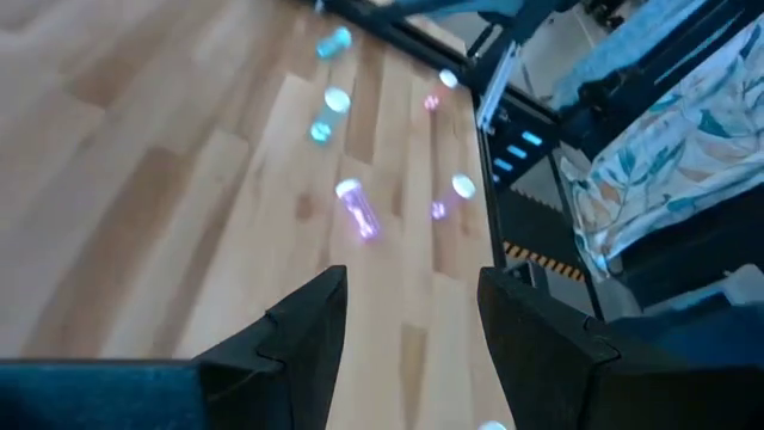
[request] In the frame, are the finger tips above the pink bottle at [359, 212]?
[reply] No
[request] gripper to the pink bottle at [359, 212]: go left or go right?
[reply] Left
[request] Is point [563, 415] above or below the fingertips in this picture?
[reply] Below
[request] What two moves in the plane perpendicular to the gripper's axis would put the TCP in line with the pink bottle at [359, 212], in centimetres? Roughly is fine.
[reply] 4 cm to the left and 8 cm down
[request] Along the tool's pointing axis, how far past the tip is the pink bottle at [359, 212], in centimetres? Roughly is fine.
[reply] About 31 cm
